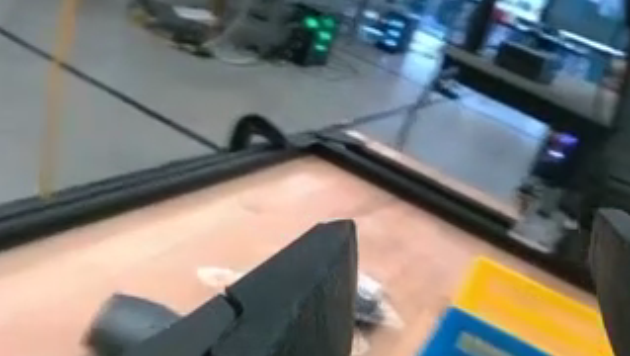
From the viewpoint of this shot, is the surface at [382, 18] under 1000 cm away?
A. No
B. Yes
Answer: B. Yes
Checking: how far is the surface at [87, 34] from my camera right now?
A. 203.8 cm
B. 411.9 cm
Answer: B. 411.9 cm
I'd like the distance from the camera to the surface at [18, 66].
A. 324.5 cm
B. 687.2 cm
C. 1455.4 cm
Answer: A. 324.5 cm
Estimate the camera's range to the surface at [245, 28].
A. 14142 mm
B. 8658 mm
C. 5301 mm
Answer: C. 5301 mm
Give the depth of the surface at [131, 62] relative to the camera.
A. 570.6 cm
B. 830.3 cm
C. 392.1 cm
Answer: C. 392.1 cm
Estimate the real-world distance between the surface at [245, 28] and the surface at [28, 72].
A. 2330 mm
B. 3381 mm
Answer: A. 2330 mm
